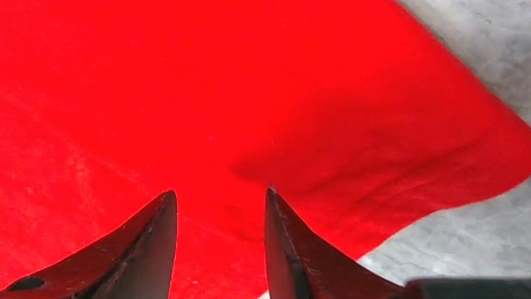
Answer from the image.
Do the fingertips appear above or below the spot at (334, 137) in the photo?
In the photo, the fingertips are below the spot at (334, 137).
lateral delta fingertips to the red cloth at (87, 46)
Should be 4.5 cm left.
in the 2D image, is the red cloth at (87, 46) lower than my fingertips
No.
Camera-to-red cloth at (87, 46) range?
15.3 cm.
